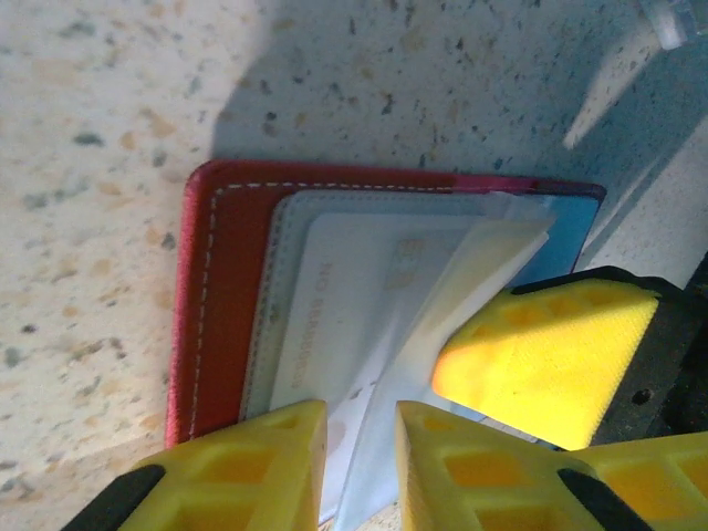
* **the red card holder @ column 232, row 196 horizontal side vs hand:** left
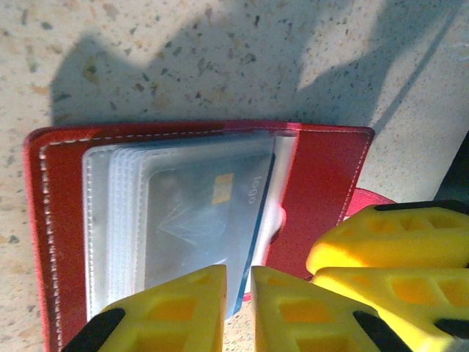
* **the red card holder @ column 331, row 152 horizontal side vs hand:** right
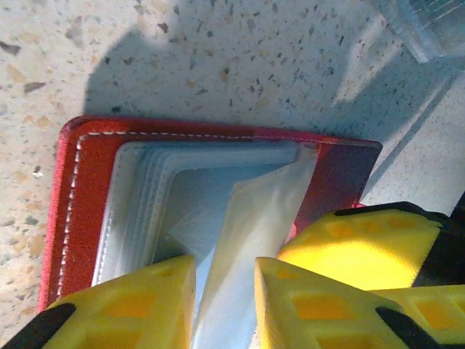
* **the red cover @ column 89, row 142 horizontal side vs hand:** left
